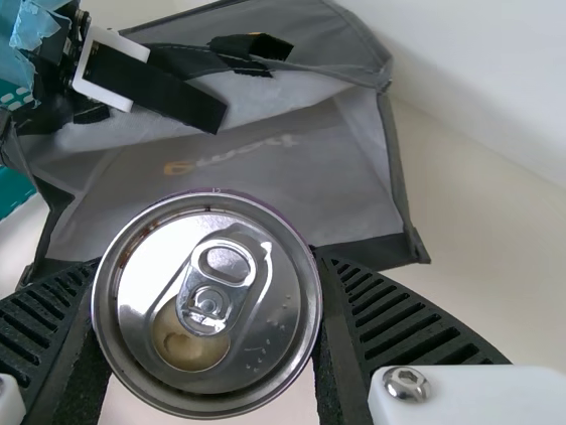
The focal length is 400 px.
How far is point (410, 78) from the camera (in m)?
0.49
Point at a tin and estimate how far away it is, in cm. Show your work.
Location: (206, 294)
Edge pixels: (106, 356), (310, 253)
Apparent span = √((310 − 106)² + (356 − 253)²) = 229 px
True span ≈ 5.3 cm
Distance from the camera = focal length × true span / apparent span = 400 × 5.3 / 229 = 9.3 cm
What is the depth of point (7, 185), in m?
0.56
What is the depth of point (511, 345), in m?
0.38
